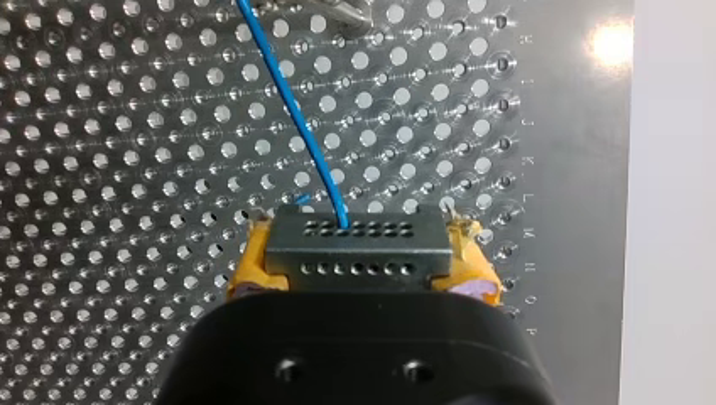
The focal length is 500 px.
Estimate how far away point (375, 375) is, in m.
0.072
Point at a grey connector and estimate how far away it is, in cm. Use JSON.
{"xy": [355, 242], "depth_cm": 12.3}
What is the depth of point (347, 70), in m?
0.270
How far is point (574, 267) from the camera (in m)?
0.284
